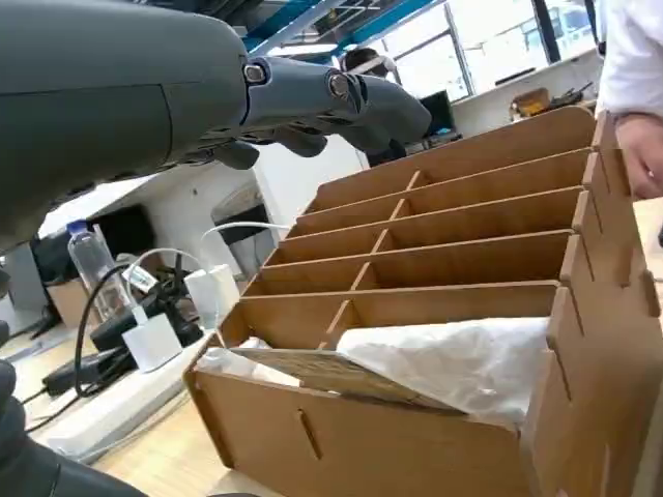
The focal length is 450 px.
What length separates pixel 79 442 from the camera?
13.27 inches

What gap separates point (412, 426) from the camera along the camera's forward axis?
0.463ft

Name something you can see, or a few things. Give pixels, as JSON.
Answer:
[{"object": "card", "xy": [322, 374]}]

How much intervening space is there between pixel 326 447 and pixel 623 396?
0.115m

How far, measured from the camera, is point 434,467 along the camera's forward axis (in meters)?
0.142

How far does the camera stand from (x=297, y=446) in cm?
19.6

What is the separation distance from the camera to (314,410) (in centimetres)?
17.5

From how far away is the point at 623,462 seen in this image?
0.163 m

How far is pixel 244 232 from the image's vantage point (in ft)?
2.235

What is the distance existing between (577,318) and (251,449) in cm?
17.2

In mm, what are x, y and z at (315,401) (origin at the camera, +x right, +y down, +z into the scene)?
(-6, 59, 171)

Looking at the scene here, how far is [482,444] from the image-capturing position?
12.6cm

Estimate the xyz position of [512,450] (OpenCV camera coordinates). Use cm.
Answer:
(4.8, 5.4, 12.0)
